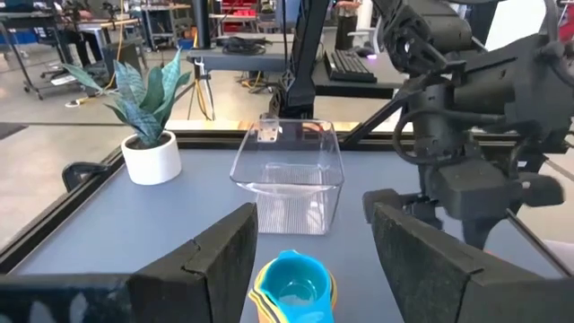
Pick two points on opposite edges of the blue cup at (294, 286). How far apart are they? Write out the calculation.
True size ≈ 7.2 cm
Edges: (260, 286), (330, 286)
Size in the image = 330 − 260 = 70 px
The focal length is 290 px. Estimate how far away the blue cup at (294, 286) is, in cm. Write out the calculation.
Depth = focal length × true size ÷ size in the image = 290 × 7.2 ÷ 70 = 29.8 cm
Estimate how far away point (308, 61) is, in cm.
56.4
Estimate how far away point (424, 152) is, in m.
0.299
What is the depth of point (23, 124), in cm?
290.4
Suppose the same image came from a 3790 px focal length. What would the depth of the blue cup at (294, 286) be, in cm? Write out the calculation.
Depth = focal length × true size ÷ size in the image = 3790 × 7.2 ÷ 70 = 389.8 cm
